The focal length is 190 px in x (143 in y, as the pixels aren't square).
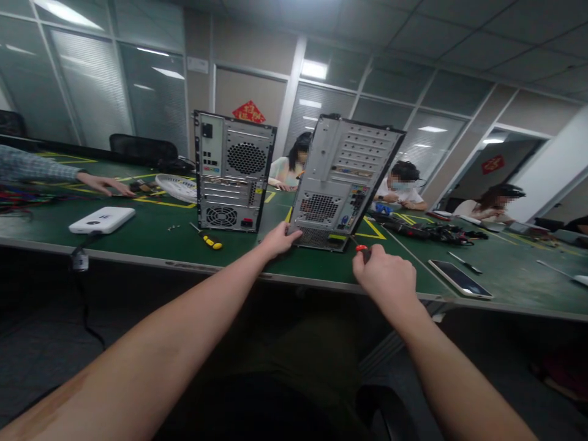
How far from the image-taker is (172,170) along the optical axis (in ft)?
3.92

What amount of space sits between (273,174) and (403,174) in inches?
38.19

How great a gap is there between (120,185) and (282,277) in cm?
69.9

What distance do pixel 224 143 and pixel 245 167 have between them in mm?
76

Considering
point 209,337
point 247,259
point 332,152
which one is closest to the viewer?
point 209,337

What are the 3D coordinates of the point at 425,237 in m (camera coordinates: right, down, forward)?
(0.547, 0.093, 0.765)

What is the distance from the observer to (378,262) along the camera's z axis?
304 millimetres

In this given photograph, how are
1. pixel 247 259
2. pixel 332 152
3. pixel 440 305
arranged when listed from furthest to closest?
pixel 440 305, pixel 332 152, pixel 247 259

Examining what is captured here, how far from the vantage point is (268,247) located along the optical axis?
415mm

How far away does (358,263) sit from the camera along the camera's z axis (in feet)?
1.11

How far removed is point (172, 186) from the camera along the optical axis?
29.22 inches

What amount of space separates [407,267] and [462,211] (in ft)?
6.39

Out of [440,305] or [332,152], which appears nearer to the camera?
[332,152]

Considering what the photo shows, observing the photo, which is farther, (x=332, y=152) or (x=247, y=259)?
(x=332, y=152)

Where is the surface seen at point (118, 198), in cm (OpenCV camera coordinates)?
(-60.5, -9.9, 71.0)

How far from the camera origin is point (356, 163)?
0.42m

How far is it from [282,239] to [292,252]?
11.0cm

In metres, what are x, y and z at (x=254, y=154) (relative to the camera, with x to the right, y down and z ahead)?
(-0.091, -0.205, 0.471)

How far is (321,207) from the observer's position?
0.48 m

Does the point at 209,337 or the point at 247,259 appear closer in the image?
the point at 209,337

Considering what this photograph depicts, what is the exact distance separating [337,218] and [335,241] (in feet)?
0.32

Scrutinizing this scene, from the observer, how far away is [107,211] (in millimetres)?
519

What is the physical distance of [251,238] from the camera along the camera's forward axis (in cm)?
60.1
